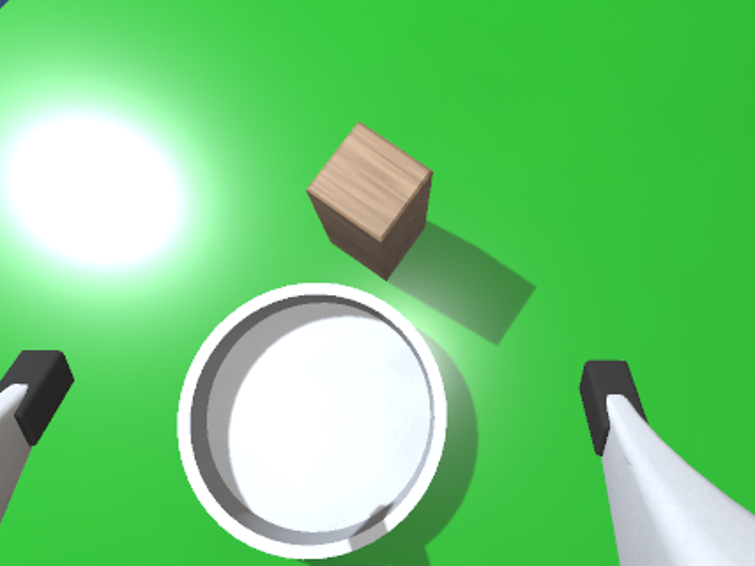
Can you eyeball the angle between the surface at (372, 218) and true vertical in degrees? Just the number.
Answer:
89
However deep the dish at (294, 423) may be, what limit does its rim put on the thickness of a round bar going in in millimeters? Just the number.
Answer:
78
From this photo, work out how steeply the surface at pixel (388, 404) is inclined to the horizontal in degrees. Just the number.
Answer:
0
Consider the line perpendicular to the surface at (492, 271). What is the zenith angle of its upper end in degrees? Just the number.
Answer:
0
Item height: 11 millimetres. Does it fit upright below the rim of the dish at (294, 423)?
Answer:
Yes
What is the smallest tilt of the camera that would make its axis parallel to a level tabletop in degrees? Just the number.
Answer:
81
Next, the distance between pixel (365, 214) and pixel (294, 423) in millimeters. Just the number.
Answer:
89
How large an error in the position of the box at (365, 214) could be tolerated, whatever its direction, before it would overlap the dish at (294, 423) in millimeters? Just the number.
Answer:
9
